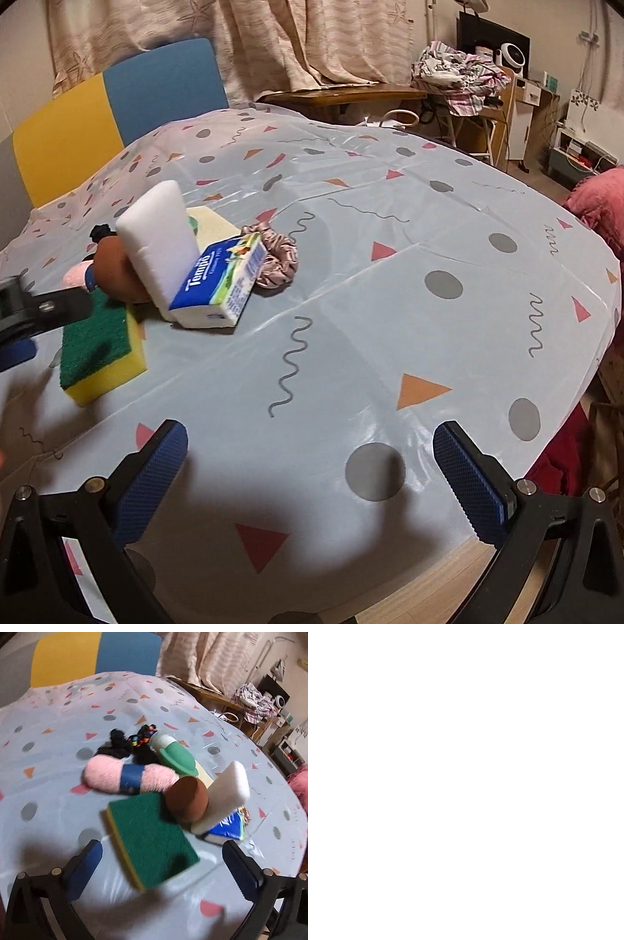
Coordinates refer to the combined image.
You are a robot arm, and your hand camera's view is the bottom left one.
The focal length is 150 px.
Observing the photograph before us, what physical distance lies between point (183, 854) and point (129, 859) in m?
0.055

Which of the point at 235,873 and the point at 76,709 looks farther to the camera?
the point at 76,709

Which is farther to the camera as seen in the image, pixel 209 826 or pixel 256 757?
pixel 256 757

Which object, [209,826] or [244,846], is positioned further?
[244,846]

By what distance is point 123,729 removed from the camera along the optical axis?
0.294 meters

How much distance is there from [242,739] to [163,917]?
54.9 centimetres

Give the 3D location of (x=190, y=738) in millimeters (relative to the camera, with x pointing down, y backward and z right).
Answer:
(-115, -333, 86)

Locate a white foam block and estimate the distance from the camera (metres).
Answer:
(227, 795), 0.130 metres

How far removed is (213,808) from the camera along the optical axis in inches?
5.75

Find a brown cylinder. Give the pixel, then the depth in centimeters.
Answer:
(186,801), 13.5 centimeters

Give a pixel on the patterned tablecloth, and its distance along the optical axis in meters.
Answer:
[46, 779], 0.176 meters

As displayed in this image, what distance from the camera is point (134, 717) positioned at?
1.074 feet

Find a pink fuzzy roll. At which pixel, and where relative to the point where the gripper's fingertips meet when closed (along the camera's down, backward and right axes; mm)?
(127, 779), offset (-54, -50, -40)

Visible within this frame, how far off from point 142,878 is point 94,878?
0.179ft

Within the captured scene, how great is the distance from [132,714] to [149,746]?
0.530 ft

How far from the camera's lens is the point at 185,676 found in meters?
0.802

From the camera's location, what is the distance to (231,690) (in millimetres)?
1115

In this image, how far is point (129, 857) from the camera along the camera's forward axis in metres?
0.122

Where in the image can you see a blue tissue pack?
[227,828]

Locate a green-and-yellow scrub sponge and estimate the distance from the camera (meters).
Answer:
(151, 838), 0.139 meters

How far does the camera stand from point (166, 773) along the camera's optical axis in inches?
7.18

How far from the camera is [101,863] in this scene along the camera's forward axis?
133mm

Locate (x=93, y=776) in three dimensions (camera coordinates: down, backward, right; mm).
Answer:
(-12, -169, -75)
